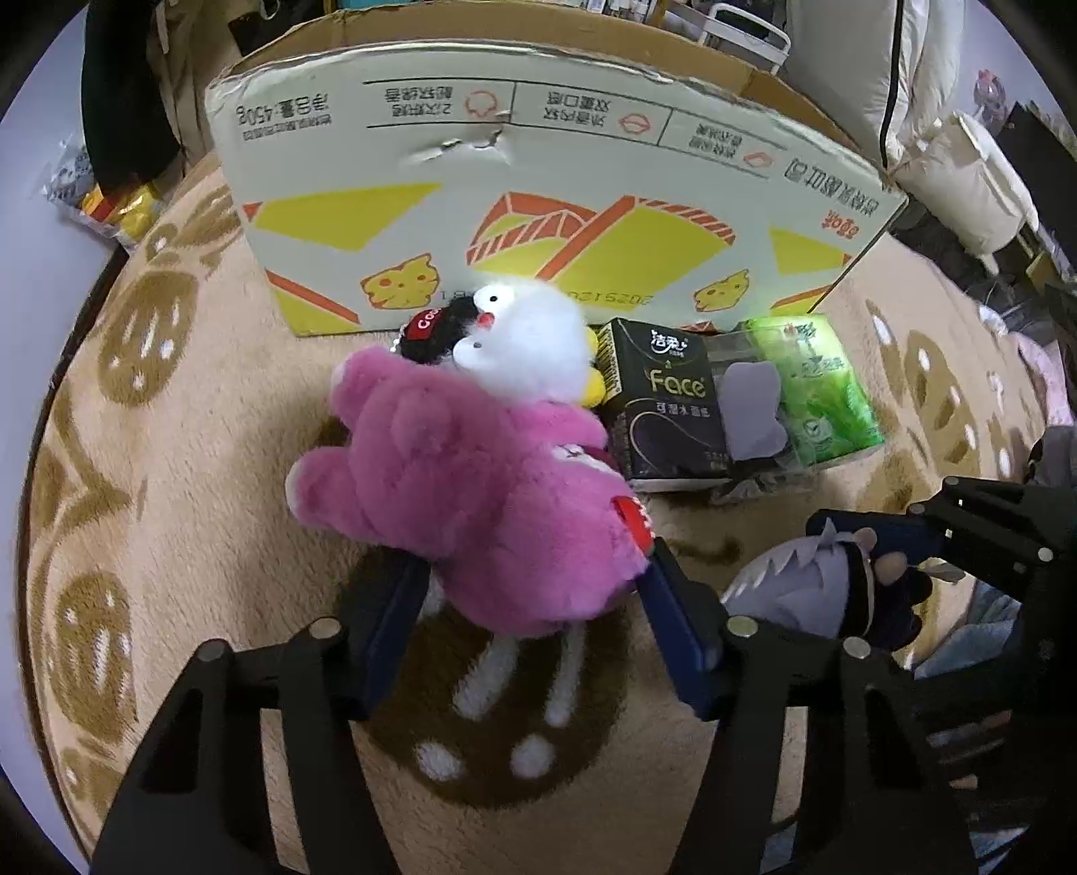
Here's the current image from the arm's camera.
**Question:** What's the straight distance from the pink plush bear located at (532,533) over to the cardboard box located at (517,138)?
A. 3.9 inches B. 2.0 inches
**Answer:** A.

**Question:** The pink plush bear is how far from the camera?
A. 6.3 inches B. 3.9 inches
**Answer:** B.

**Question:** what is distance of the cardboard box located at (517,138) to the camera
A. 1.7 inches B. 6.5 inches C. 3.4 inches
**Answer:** C.

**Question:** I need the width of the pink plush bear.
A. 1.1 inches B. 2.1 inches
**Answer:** B.

